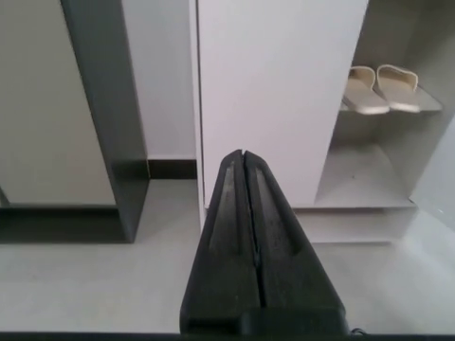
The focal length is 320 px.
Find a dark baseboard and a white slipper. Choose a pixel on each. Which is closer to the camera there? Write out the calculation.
Dark baseboard: pixel (165, 169), depth ≈ 96.6 cm
White slipper: pixel (396, 80), depth ≈ 67.0 cm
Comparison: 67.0 < 96.6
Closer: white slipper
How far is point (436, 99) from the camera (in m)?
0.640
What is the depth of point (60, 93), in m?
0.529
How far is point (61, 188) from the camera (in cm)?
66.9
